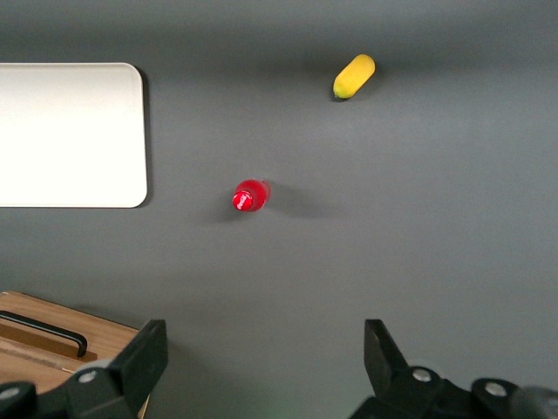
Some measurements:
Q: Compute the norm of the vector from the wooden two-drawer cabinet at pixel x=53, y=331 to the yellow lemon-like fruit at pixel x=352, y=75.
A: roughly 66 cm
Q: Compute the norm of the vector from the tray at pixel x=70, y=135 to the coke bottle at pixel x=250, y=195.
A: roughly 41 cm
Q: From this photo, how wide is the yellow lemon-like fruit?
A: roughly 4 cm
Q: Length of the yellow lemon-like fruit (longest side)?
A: roughly 9 cm
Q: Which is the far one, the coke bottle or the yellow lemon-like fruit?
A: the yellow lemon-like fruit
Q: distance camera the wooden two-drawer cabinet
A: roughly 55 cm
